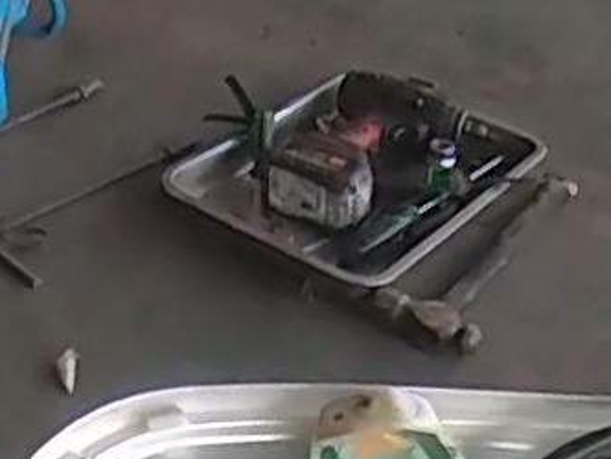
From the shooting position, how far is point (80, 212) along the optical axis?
120.3cm

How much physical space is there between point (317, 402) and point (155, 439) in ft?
0.178

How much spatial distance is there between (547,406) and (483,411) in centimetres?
2.2

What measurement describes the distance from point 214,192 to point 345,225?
0.146 m

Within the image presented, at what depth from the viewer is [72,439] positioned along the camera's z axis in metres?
0.351

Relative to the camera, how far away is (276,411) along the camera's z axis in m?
0.376

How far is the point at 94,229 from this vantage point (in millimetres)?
1174

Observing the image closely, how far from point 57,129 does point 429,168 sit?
426 mm

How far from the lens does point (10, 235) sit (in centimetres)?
114.1

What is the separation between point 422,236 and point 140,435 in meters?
0.840

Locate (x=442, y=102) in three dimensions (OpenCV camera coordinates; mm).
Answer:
(152, -140, 1299)

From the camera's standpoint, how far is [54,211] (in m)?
1.198

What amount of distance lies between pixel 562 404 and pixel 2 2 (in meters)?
0.991

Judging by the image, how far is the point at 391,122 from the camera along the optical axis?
4.171 ft

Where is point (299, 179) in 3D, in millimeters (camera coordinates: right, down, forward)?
(-7, -50, 1174)

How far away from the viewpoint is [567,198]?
129.3cm

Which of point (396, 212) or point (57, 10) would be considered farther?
point (57, 10)

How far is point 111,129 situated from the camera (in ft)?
4.300

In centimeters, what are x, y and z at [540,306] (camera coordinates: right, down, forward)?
(25.3, 8.4, 124.8)
